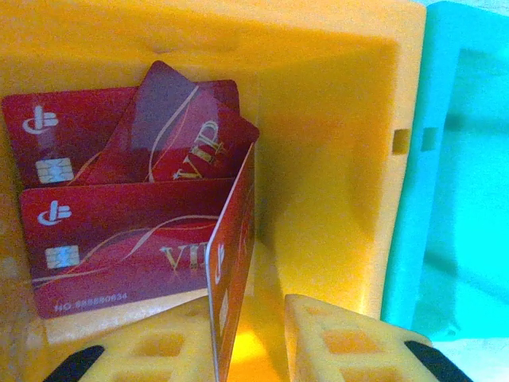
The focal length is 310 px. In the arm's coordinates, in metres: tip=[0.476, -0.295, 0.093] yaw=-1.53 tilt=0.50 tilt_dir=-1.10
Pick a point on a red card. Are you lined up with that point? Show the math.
Red card: at (231, 255)
Where the gripper would land: (233, 287)
Gap right in the image: about -0.001 m
Gap up in the image: about 0.014 m
Image right, in the arm's axes = (cos(yaw), sin(yaw)) = (cos(-1.53), sin(-1.53)) = (0.041, -0.999)
Image up, in the arm's axes = (-sin(yaw), cos(yaw)) = (0.999, 0.041)
Move = gap right * image right + gap up * image up = -0.001 * (0.041, -0.999) + 0.014 * (0.999, 0.041) = (0.014, 0.002) m
Target = tip + move = (0.476, -0.295) + (0.014, 0.002) = (0.490, -0.293) m
Length of the move = sqrt(0.014^2 + 0.002^2) = 0.014 m
Lined up (within 0.02 m)? 0.014 < 0.02, so yes
